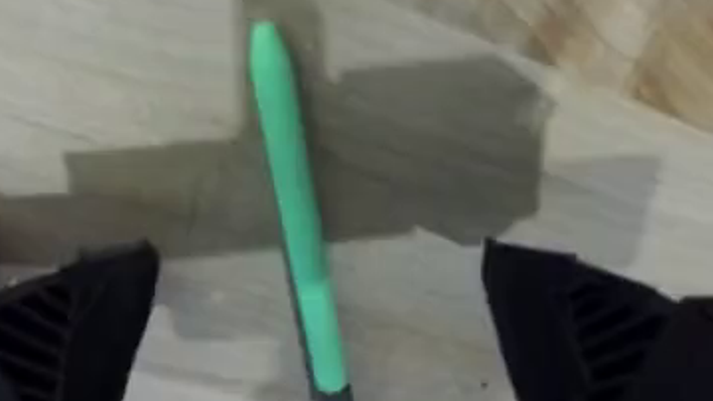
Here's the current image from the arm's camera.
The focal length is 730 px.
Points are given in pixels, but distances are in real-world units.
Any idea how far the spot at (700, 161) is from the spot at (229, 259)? The distance is about 13.7 cm.
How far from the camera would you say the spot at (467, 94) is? Around 19.1 cm.
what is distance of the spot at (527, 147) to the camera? Around 20.2 cm.
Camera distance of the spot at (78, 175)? It's roughly 18.5 cm from the lens.
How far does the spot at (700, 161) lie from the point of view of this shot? Estimated at 21.4 cm.
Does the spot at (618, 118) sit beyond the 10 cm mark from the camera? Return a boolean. true
